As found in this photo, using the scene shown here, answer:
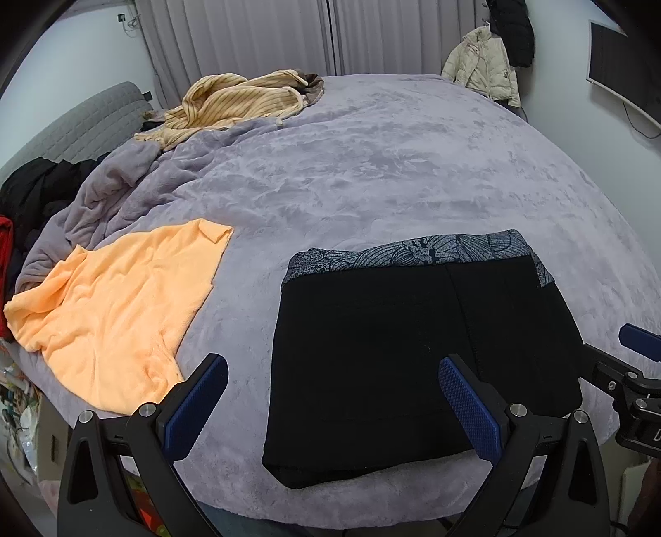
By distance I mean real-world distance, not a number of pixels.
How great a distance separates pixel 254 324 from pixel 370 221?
0.209m

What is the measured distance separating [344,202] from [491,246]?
0.774 feet

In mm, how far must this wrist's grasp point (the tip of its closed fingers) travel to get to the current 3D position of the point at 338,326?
73

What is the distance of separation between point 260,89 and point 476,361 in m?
1.009

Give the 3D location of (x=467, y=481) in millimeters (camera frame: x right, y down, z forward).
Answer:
(127, 188, 157)

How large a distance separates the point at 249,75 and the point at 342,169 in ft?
5.763

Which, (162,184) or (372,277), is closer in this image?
(372,277)

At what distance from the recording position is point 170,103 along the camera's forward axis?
59.40 inches

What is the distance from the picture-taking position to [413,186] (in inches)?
15.75

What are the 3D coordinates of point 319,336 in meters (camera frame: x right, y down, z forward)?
(-0.010, 0.044, 0.201)

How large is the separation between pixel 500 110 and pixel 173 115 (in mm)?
1330

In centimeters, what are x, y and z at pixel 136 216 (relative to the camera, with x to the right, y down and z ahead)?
(-49.5, -16.3, 49.1)

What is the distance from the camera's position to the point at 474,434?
0.068 m

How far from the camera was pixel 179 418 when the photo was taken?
0.063 m

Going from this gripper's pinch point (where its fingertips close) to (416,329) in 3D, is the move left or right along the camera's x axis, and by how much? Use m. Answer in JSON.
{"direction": "right", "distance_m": 0.067}

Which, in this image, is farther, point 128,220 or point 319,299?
point 128,220

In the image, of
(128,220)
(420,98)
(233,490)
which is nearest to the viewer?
(233,490)

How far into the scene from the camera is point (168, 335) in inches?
10.42

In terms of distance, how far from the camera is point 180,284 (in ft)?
1.057

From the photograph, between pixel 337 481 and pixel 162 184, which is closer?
pixel 337 481

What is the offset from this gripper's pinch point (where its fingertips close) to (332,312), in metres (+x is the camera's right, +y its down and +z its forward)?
(0.001, -0.008, 0.080)

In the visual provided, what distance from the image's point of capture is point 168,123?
74.9 cm

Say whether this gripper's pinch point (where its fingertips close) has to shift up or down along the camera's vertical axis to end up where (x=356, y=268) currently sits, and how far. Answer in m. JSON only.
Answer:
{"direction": "up", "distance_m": 0.046}

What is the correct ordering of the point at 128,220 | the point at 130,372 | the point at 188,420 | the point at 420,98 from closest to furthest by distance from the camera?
the point at 188,420 < the point at 130,372 < the point at 128,220 < the point at 420,98

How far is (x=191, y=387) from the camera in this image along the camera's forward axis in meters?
0.079

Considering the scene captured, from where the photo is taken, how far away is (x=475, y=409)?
71mm

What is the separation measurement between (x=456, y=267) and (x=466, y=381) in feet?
0.503
